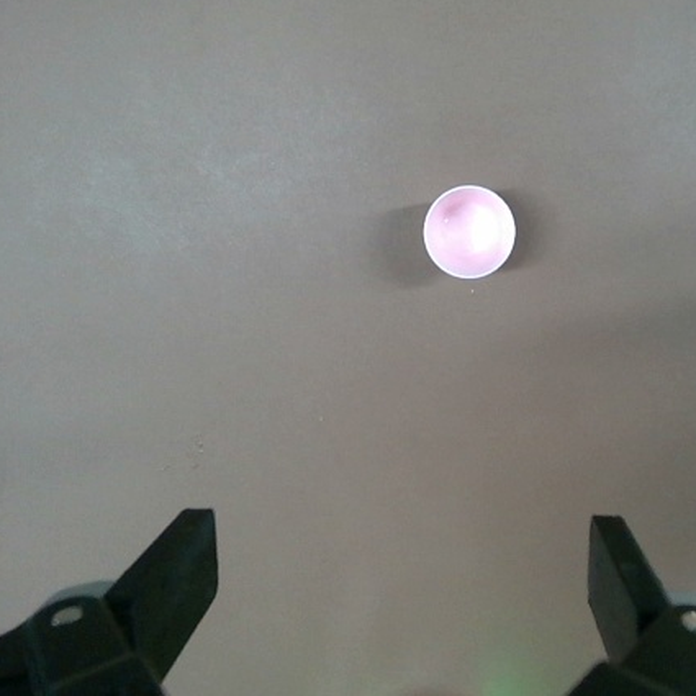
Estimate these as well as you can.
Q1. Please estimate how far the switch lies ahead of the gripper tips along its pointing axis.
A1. No switch in view, so I can't say.

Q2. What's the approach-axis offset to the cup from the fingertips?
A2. 0.428 m ahead.

